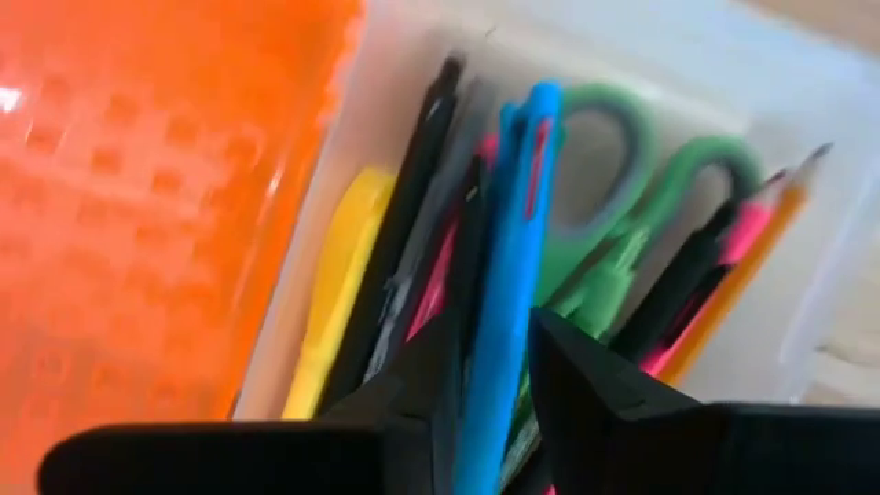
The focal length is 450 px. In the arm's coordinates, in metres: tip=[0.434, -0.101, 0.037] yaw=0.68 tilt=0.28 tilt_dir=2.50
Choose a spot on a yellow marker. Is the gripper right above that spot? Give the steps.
Yellow marker: pixel (337, 288)
Spot straight below the gripper: (490, 324)
Gap right in the picture ~ -0.046 m
Gap up in the picture ~ 0.005 m
Picture right, in the arm's axes = (cos(yaw), sin(yaw)) = (cos(0.68), sin(0.68)) = (0.778, 0.629)
Picture up, in the arm's axes = (-sin(yaw), cos(yaw)) = (-0.629, 0.778)
Move = gap right * picture right + gap up * picture up = -0.046 * (0.778, 0.629) + 0.005 * (-0.629, 0.778) = (-0.039, -0.025) m
Target = tip + move = (0.434, -0.101) + (-0.039, -0.025) = (0.395, -0.126) m
Length of the move = sqrt((-0.039)**2 + (-0.025)**2) = 0.046 m
Lined up (within 0.02 m)? 0.046 >= 0.02, so no
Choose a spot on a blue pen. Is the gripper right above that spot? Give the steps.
Blue pen: pixel (516, 235)
Spot straight below the gripper: (490, 324)
Gap right in the picture ~ 0.006 m
Gap up in the picture ~ 0.022 m
Picture right, in the arm's axes = (cos(yaw), sin(yaw)) = (cos(0.68), sin(0.68)) = (0.778, 0.629)
Picture up, in the arm's axes = (-sin(yaw), cos(yaw)) = (-0.629, 0.778)
Move = gap right * picture right + gap up * picture up = 0.006 * (0.778, 0.629) + 0.022 * (-0.629, 0.778) = (-0.009, 0.021) m
Target = tip + move = (0.434, -0.101) + (-0.009, 0.021) = (0.425, -0.080) m
Length of the move = sqrt((-0.009)**2 + 0.021**2) = 0.023 m
Lined up (within 0.02 m)? 0.023 >= 0.02, so no
